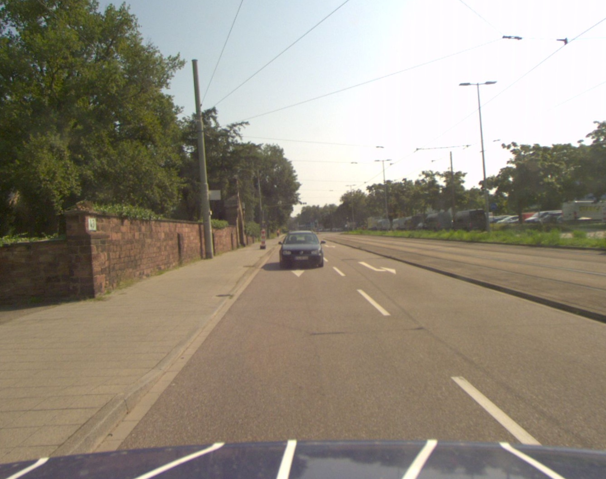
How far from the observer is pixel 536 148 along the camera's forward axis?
40187mm

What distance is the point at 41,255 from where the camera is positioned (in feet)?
32.2

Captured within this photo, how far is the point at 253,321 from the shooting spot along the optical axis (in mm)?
7546

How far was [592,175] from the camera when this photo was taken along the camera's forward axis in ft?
126

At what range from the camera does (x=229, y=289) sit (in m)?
11.3

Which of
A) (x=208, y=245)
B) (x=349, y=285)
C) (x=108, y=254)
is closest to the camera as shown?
(x=108, y=254)

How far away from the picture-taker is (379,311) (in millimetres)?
8082

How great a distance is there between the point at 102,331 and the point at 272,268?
10546 millimetres

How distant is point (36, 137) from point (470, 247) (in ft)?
80.0

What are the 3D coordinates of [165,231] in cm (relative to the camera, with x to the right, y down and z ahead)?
(-527, -31, 1569)

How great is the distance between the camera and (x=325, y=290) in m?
10.9

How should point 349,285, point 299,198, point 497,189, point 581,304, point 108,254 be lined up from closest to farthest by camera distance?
1. point 581,304
2. point 108,254
3. point 349,285
4. point 497,189
5. point 299,198

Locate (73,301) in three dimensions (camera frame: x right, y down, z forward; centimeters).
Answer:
(-531, 143, 943)

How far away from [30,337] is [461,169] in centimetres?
6174

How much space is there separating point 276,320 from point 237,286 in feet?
13.8

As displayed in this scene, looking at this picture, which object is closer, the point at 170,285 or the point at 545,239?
the point at 170,285

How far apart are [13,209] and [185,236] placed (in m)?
23.3

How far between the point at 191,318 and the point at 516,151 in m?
43.6

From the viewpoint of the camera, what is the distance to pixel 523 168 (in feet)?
126

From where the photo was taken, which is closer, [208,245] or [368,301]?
[368,301]

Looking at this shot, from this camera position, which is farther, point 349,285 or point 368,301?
point 349,285

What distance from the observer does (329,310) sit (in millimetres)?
8306

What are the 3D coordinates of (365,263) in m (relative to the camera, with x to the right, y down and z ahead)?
(2.75, 1.03, 18.41)
